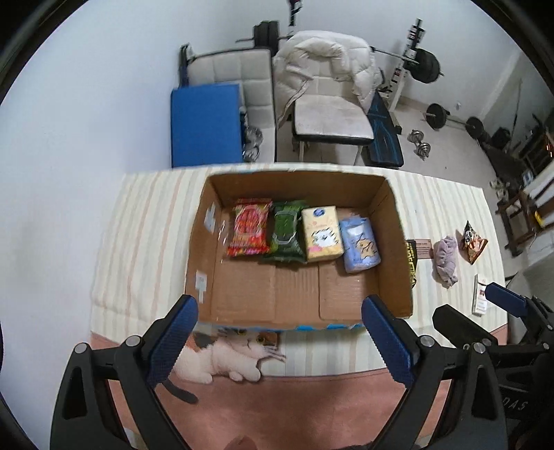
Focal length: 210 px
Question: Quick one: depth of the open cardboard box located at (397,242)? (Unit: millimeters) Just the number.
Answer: 313

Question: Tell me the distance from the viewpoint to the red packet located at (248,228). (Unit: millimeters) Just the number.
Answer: 379

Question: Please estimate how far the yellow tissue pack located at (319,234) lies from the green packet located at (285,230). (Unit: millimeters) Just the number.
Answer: 60

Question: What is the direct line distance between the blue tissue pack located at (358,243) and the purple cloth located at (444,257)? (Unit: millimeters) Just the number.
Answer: 218

